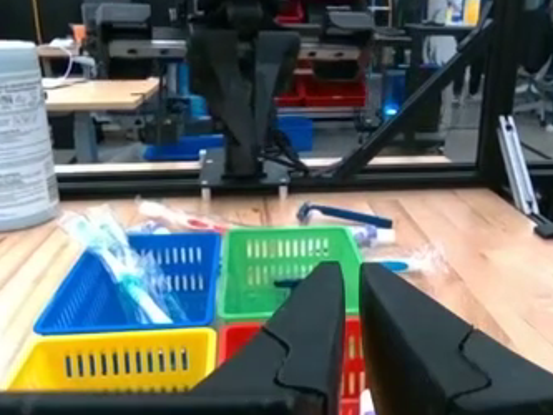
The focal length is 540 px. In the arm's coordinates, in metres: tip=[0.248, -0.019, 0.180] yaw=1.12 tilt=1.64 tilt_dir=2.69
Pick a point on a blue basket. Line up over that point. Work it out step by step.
Blue basket: at (193, 261)
Spot straight below the gripper: below the picture
Error right in the picture ≈ -0.106 m
Error up in the picture ≈ 0.347 m
Picture right, in the arm's axes = (cos(yaw), sin(yaw)) = (cos(1.12), sin(1.12)) = (0.436, 0.900)
Picture up, in the arm's axes = (-sin(yaw), cos(yaw)) = (-0.900, 0.436)
Move = error right × picture right + error up × picture up = -0.106 × (0.436, 0.900) + 0.347 × (-0.900, 0.436) = (-0.359, 0.056) m
Target = tip + move = (0.248, -0.019) + (-0.359, 0.056) = (-0.111, 0.037) m
Distance to move = √((-0.359)² + 0.056²) = 0.363 m
Lined up before the move (within 0.02 m)? 0.363 ≥ 0.02, so no
